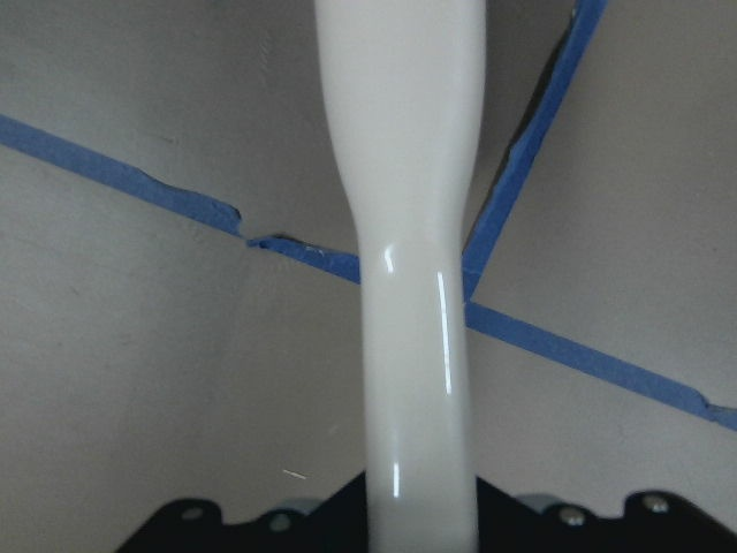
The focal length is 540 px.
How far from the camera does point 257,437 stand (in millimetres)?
215

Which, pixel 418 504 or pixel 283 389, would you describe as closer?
pixel 418 504

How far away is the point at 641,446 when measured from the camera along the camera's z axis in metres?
0.21

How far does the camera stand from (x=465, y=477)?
0.402 feet

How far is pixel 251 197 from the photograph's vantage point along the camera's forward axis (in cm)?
19.0

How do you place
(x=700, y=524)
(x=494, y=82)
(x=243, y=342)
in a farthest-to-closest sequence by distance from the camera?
(x=243, y=342)
(x=494, y=82)
(x=700, y=524)

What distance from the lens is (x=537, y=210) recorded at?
18.9 cm

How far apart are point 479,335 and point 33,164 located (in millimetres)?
173

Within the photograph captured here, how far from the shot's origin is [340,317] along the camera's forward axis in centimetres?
20.1

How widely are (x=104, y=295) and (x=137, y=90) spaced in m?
0.08

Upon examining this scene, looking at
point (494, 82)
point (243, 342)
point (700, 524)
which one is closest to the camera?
point (700, 524)

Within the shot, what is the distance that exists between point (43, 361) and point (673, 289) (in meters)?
0.24

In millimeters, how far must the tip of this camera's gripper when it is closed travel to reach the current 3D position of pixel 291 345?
69

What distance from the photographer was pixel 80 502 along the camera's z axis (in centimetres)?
22.4

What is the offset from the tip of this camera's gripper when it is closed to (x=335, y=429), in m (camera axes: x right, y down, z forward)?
(-0.026, 0.002, 0.053)

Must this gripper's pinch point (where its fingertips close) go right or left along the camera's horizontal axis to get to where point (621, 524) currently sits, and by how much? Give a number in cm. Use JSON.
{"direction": "right", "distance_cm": 3.7}

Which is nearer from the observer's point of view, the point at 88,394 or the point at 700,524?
the point at 700,524

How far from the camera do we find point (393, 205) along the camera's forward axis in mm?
125

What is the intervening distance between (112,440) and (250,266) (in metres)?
0.10

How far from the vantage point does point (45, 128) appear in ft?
0.61

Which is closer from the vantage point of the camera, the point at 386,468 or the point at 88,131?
the point at 386,468

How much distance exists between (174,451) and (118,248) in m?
0.09

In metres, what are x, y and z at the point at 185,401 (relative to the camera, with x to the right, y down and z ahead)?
(-0.073, 0.049, 0.211)

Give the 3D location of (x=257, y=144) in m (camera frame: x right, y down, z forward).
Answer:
(-0.039, -0.046, 0.186)

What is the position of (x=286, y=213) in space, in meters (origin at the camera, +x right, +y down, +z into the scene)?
(-0.030, -0.023, 0.192)

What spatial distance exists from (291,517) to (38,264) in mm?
147

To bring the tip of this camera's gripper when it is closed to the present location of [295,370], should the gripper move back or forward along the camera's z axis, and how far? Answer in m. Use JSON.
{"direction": "forward", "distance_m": 0.047}
